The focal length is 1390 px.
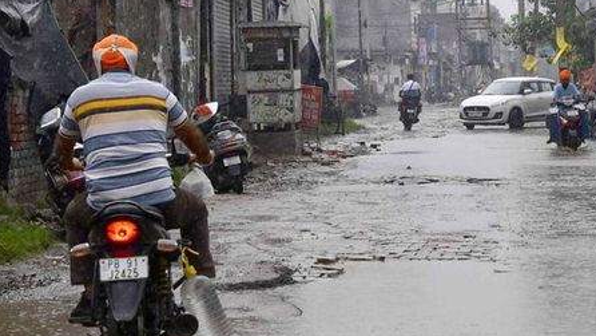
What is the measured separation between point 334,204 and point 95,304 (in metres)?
10.2

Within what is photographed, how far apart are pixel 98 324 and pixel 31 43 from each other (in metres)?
8.52

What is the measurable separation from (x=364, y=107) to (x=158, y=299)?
56.3 m

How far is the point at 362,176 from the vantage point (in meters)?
21.2

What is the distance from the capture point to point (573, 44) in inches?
2294

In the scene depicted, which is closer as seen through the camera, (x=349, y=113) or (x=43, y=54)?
(x=43, y=54)

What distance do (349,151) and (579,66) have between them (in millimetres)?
31070

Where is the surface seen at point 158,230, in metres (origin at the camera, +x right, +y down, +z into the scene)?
(-0.62, 0.28, 6.17)

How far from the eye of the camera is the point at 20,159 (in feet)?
47.9

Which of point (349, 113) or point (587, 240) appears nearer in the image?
point (587, 240)

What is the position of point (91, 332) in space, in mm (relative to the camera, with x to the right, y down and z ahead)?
(-1171, 932, 7941)

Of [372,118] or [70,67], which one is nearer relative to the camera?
[70,67]

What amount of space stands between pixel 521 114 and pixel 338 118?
5846mm

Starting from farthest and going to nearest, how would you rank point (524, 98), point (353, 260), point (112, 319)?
point (524, 98), point (353, 260), point (112, 319)

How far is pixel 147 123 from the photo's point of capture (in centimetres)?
653

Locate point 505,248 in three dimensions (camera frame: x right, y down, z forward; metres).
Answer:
(1.76, 0.68, 11.80)

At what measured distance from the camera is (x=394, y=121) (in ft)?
172

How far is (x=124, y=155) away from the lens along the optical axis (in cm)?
642

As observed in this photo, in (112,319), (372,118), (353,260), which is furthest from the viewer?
(372,118)

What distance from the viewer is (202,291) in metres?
6.64

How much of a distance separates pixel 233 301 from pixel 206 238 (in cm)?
238

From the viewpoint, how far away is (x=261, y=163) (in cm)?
2361

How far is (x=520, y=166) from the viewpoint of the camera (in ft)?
74.5
